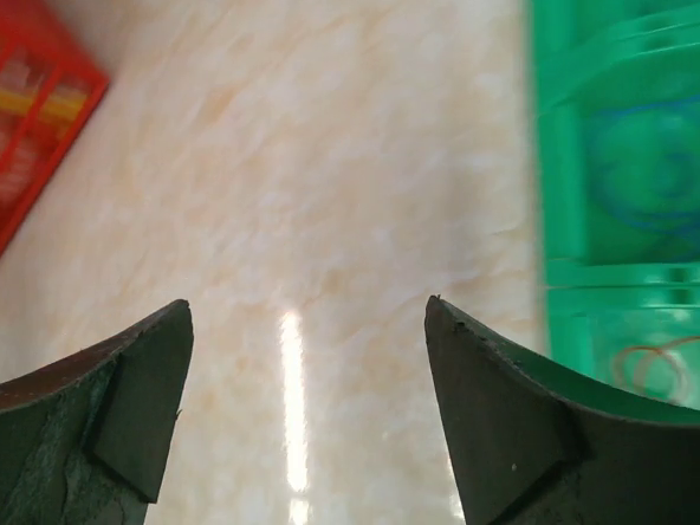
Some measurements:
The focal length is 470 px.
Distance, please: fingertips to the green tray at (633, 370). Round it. 23 cm
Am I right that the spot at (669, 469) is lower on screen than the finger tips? yes
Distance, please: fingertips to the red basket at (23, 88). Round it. 44 cm
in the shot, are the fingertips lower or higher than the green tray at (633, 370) higher
